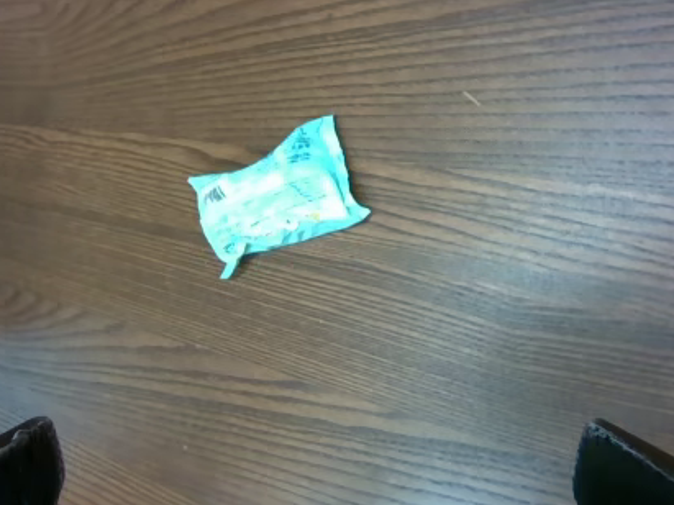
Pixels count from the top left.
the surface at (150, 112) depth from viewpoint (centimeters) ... 45.3
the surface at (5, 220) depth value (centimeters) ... 52.5
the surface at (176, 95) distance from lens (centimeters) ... 44.3
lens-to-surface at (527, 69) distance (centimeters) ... 33.3
